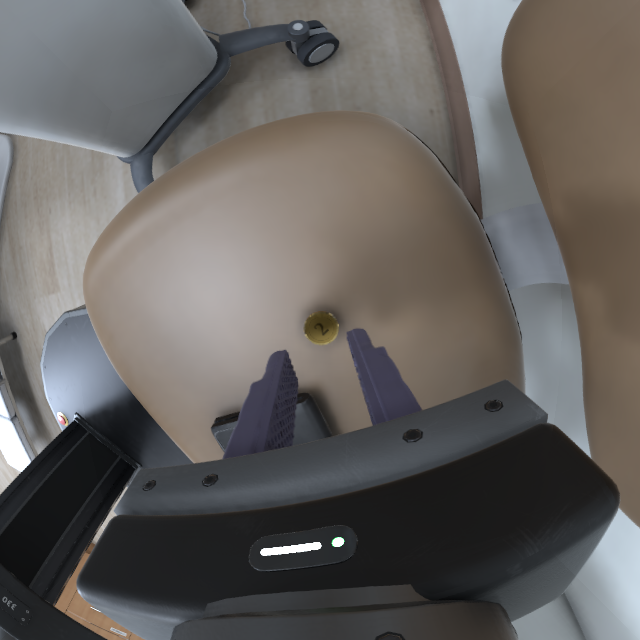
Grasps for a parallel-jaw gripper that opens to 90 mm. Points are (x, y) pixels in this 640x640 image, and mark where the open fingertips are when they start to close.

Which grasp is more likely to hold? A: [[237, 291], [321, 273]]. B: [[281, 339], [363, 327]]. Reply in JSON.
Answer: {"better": "B", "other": "misses"}

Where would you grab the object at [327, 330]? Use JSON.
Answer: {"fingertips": [[288, 326], [353, 325]]}

